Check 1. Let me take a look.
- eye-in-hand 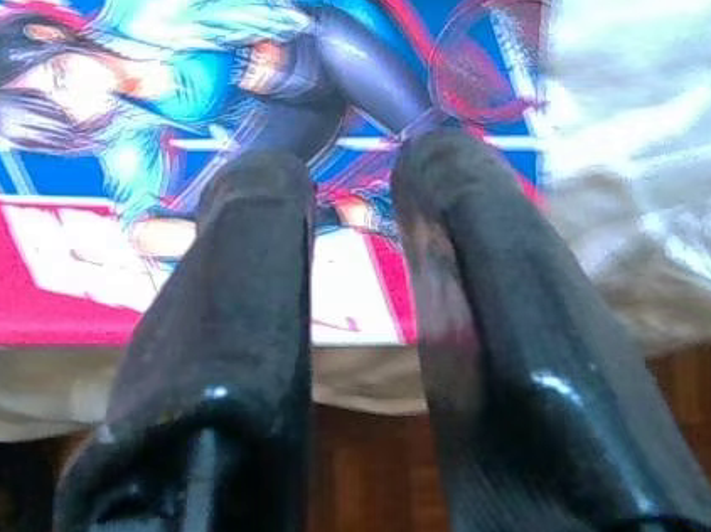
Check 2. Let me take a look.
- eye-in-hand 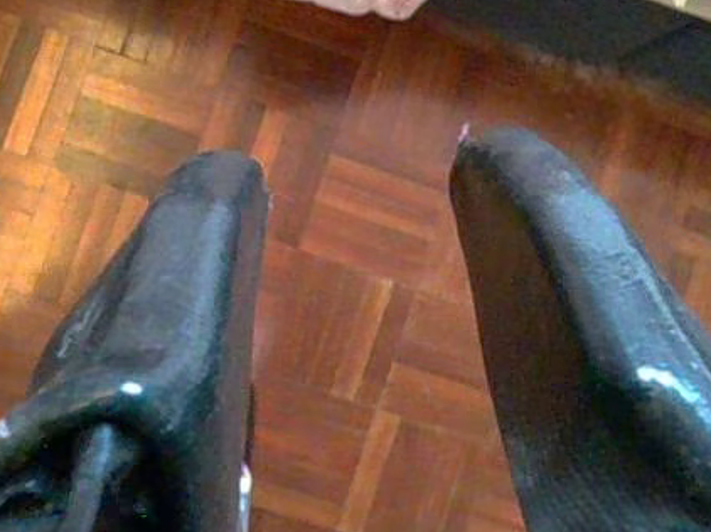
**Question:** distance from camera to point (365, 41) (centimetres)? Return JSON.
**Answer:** {"result_cm": 69.6}

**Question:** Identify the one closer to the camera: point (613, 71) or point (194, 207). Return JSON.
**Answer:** {"result": "point (194, 207)"}

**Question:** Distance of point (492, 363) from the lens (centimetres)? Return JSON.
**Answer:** {"result_cm": 8.5}

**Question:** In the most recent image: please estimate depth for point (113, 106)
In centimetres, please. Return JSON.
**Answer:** {"result_cm": 66.5}

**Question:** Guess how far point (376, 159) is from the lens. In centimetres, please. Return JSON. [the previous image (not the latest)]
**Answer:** {"result_cm": 24.1}

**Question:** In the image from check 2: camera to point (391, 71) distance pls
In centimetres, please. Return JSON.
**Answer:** {"result_cm": 70.1}

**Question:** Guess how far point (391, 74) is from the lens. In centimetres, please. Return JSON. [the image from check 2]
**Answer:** {"result_cm": 70.1}

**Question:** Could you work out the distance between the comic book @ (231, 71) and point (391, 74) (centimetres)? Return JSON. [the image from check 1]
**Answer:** {"result_cm": 5.7}

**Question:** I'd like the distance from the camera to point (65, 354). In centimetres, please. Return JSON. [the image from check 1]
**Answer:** {"result_cm": 26.0}

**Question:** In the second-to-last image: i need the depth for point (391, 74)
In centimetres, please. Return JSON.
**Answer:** {"result_cm": 23.8}

